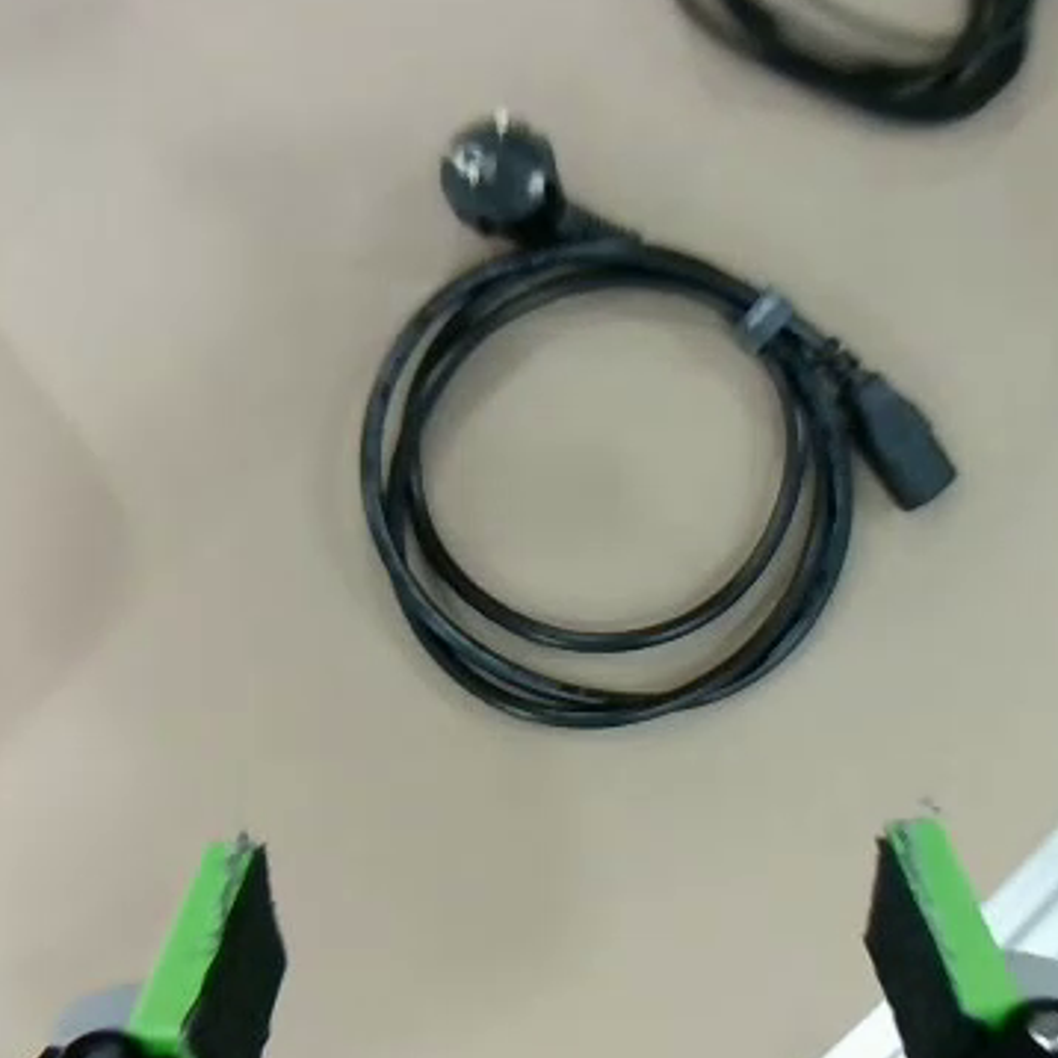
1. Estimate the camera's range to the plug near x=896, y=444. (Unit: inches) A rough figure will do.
The camera is 13 inches from the plug near x=896, y=444.
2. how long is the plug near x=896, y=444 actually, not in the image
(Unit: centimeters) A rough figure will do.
Maybe 5 centimeters.
